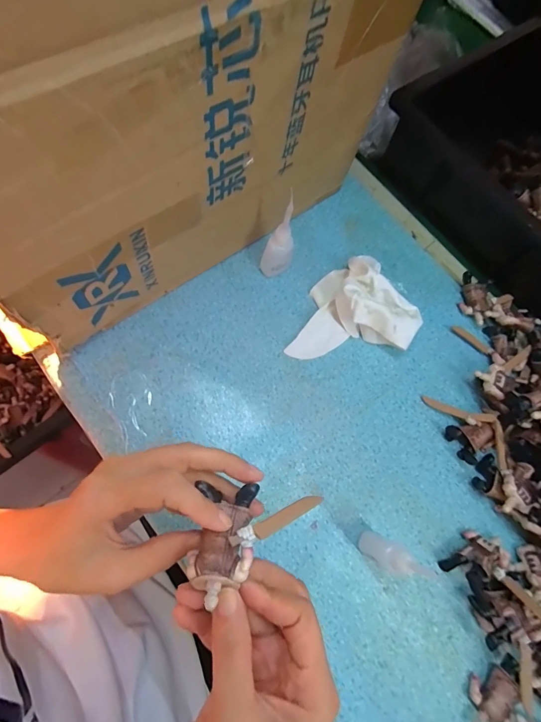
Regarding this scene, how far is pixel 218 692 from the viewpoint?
16.1 centimetres

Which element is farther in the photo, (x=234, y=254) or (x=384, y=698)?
(x=234, y=254)

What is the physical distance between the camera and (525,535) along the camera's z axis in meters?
0.34

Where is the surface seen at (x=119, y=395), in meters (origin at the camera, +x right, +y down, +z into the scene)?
(-0.140, 0.032, 0.329)

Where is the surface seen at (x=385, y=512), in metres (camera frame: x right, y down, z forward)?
(0.107, 0.141, 0.330)

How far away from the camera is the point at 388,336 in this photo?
0.36 metres

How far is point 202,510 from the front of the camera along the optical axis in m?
0.18

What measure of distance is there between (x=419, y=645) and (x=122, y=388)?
0.34 metres

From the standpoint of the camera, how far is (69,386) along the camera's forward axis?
32.9 cm

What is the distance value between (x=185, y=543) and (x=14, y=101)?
8.87 inches

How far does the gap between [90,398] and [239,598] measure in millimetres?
227

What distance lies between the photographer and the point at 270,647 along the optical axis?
0.19 meters

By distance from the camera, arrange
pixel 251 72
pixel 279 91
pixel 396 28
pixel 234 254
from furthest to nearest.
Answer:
1. pixel 234 254
2. pixel 396 28
3. pixel 279 91
4. pixel 251 72

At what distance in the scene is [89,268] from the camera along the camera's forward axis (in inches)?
9.89

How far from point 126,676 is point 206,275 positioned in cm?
37.8

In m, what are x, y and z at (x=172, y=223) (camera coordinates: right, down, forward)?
(-0.077, -0.107, 0.277)

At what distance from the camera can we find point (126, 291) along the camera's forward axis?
31.6 centimetres

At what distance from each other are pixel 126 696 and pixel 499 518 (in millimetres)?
367

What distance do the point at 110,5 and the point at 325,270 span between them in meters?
0.29

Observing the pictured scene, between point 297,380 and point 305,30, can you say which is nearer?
point 305,30

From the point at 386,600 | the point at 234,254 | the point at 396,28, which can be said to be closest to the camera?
the point at 396,28

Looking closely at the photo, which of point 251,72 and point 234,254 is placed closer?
point 251,72

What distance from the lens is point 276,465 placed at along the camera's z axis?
329 millimetres
